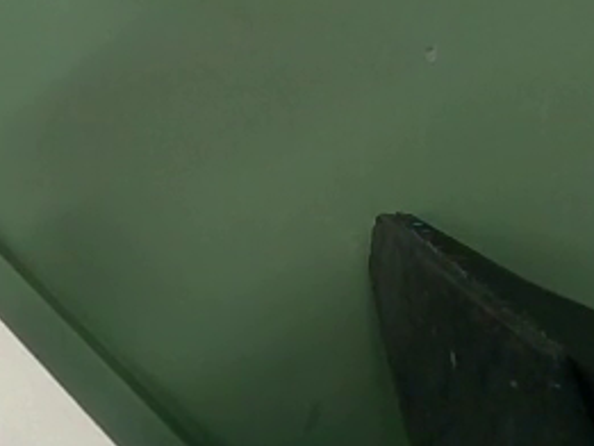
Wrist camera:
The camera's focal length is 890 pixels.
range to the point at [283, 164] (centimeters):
16.1
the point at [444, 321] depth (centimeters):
12.3
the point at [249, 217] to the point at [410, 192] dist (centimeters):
2.9
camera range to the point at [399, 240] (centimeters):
14.3
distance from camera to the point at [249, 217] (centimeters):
16.2
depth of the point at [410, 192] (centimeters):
15.4
